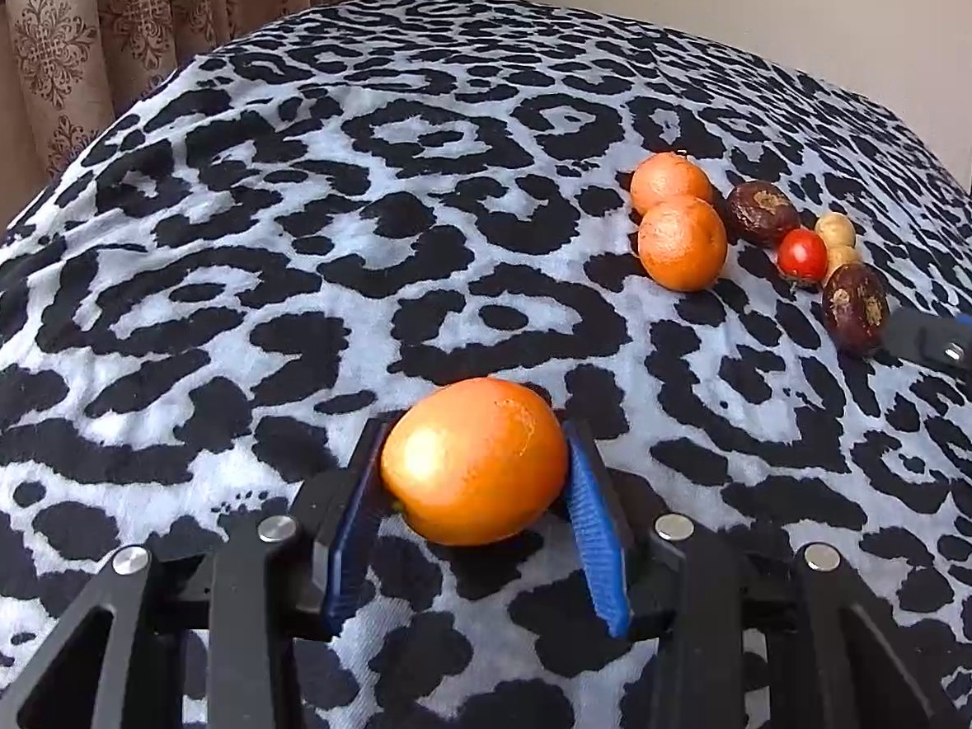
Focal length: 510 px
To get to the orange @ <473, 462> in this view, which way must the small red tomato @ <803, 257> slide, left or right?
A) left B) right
A

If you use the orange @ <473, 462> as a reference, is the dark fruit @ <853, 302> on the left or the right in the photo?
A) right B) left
A

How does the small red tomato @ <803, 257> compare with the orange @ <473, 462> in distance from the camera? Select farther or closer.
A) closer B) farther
B

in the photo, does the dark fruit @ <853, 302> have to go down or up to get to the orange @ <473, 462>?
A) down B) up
A

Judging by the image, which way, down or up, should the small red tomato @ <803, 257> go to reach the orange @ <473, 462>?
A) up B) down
B

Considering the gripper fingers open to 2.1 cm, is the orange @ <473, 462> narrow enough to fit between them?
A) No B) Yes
A

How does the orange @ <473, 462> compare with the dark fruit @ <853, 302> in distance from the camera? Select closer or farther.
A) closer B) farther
A

